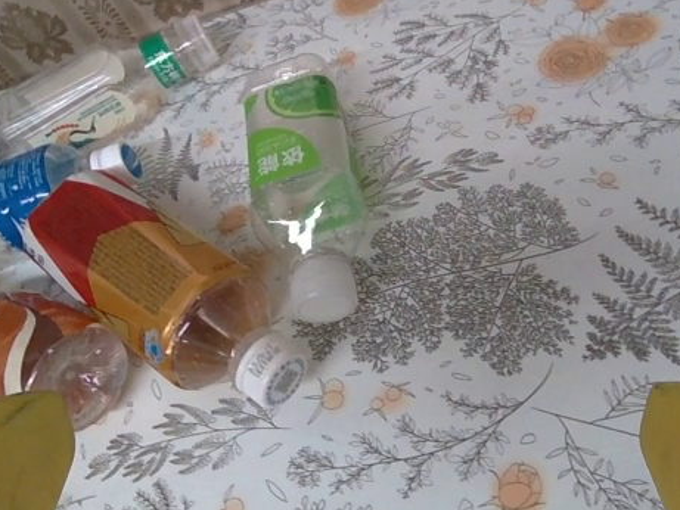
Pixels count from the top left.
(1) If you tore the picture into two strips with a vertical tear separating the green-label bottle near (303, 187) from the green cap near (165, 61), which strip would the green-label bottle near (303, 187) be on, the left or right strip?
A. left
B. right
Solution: B. right
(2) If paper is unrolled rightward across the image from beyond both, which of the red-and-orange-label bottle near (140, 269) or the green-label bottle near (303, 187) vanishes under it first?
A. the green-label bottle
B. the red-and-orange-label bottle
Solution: B. the red-and-orange-label bottle
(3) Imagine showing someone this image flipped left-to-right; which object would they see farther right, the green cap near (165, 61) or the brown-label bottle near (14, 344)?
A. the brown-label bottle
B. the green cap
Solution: A. the brown-label bottle
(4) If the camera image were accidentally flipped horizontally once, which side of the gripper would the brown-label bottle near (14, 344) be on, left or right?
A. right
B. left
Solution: A. right
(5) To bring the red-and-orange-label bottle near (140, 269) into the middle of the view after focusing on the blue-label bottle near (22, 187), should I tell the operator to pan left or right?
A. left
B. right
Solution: B. right
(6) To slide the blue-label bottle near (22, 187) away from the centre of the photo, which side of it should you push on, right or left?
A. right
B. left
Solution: A. right
